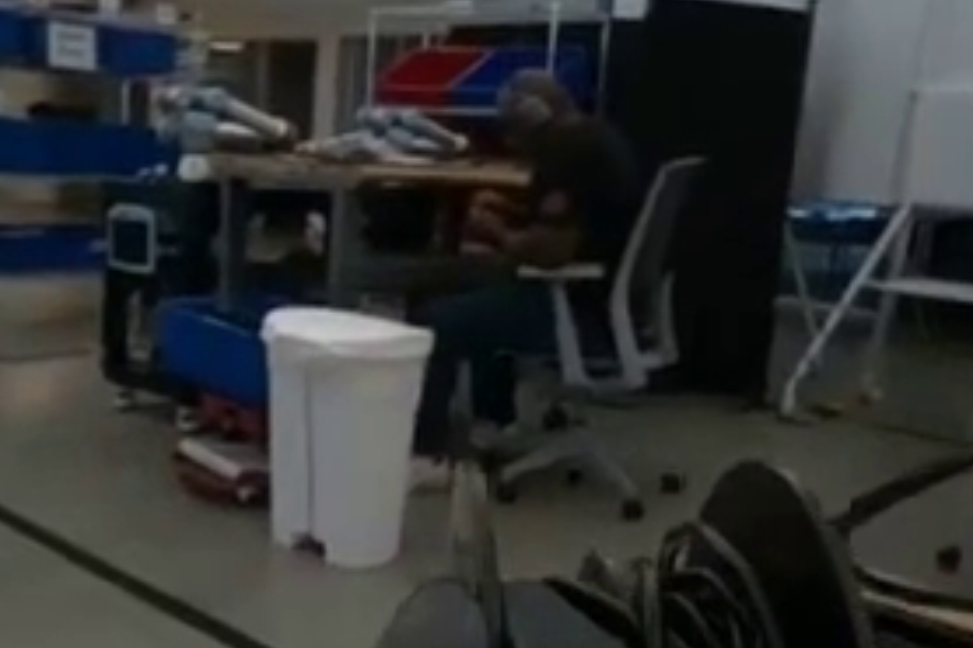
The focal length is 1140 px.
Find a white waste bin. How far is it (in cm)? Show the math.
Location: (344, 359)
Opposite edges: (272, 427), (407, 449)
Size in pixels = sqrt((407 - 272)^2 + (449 - 427)^2) = 137 px
True size: about 36.5 cm
Distance from the camera = focal length * true size / size in pixels = 1140 * 36.5 / 137 = 303.7 cm
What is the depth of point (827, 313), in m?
5.20
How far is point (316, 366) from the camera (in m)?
2.89
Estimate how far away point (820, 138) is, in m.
5.01
